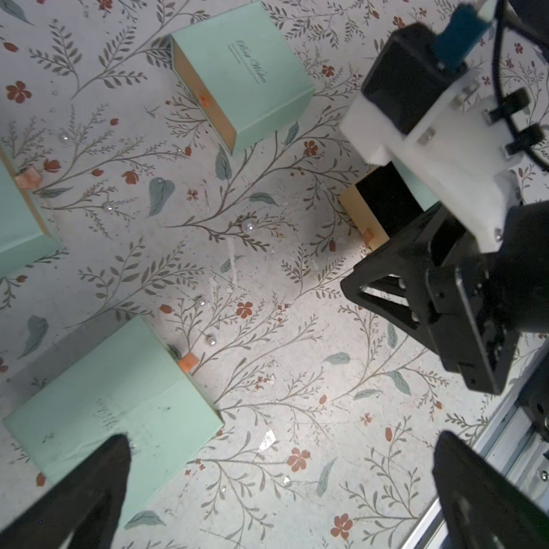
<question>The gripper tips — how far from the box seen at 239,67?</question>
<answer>Approx. 26.7cm</answer>
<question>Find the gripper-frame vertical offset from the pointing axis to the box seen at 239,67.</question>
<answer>11.6cm up</answer>
